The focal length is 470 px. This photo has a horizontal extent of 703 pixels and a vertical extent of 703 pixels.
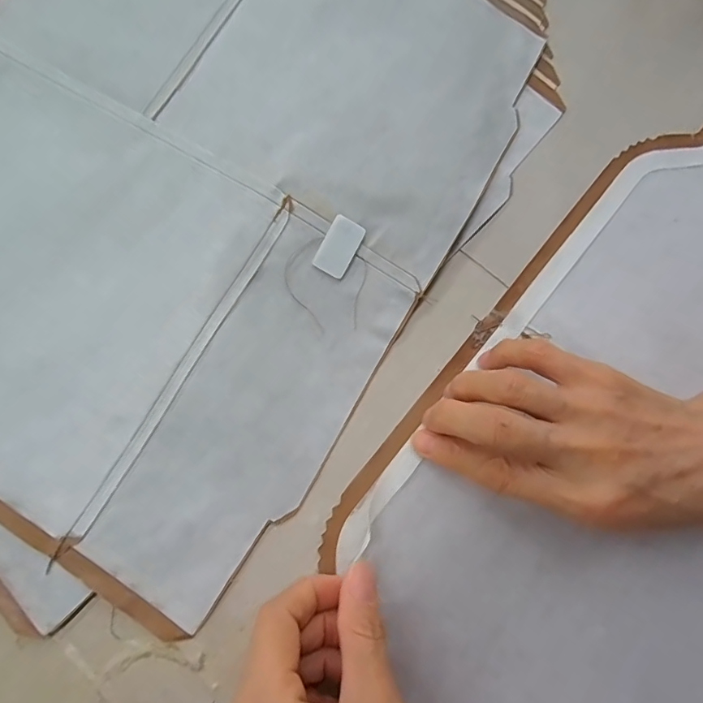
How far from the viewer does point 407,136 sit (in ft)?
0.901

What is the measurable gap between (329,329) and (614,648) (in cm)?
21.2

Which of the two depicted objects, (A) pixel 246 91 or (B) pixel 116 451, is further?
(A) pixel 246 91

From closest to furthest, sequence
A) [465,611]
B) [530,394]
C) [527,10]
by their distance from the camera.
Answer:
[530,394] → [465,611] → [527,10]

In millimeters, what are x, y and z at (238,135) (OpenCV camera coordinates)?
(-64, -122, 265)

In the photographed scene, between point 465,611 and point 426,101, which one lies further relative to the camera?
point 426,101

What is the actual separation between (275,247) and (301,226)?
0.019 m

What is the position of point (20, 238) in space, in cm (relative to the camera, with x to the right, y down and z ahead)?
(-18.3, -6.3, 26.0)

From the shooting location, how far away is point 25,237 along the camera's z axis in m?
0.259

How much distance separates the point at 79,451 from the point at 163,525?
0.057 m

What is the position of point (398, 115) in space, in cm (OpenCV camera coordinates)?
(2.8, -13.9, 27.6)

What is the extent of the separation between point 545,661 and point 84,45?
417 mm

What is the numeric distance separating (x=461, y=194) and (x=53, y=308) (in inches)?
9.32

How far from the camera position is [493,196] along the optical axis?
289 mm

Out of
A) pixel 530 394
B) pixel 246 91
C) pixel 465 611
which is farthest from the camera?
pixel 246 91

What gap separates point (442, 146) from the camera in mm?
279

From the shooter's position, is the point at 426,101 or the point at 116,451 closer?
the point at 116,451

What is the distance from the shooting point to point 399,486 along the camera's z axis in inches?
9.72

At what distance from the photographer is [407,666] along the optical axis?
0.223 m

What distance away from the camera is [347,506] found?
0.243 metres

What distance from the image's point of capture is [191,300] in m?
0.252

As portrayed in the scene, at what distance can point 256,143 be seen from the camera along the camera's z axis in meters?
0.263

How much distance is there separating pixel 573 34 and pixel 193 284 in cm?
38.9
